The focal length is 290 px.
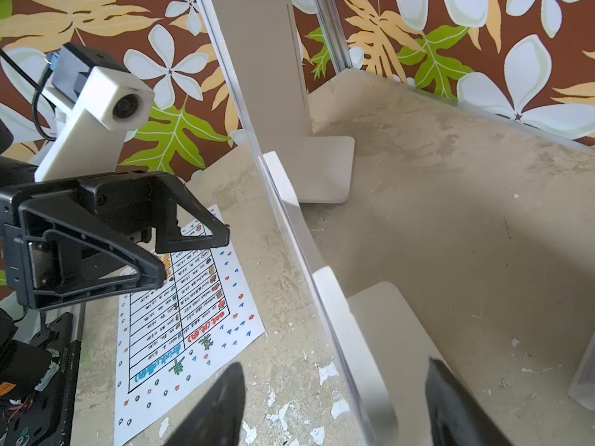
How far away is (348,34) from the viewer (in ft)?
2.238

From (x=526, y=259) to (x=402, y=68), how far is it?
451 mm

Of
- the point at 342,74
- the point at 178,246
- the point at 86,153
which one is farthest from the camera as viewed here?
the point at 342,74

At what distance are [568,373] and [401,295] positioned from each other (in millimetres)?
151

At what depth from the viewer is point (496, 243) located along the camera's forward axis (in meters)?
0.302

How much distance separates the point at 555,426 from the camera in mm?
207

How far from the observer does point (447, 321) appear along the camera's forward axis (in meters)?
0.283

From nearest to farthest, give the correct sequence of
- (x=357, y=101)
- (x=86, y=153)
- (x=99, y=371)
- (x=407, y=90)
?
(x=86, y=153), (x=99, y=371), (x=407, y=90), (x=357, y=101)

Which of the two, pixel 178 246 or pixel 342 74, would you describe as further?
pixel 342 74

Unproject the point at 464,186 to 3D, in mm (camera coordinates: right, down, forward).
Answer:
(223, -45, 363)

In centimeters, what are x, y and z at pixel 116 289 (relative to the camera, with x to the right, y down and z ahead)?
(-10.9, 3.8, 19.7)

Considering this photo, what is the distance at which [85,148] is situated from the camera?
0.219 metres

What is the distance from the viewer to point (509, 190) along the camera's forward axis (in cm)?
33.0

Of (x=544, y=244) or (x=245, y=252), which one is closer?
(x=544, y=244)

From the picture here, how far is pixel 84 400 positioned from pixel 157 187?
1.170 ft

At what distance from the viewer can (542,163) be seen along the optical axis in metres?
0.330

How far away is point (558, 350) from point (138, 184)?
14.71 inches

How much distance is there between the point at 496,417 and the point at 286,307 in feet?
0.786

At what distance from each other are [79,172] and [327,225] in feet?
0.947

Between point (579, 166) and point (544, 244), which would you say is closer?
point (544, 244)

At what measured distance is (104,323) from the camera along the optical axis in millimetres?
530

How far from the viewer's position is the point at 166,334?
1.471ft

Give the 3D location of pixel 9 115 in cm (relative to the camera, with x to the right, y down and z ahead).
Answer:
(-49.1, -17.5, 56.5)
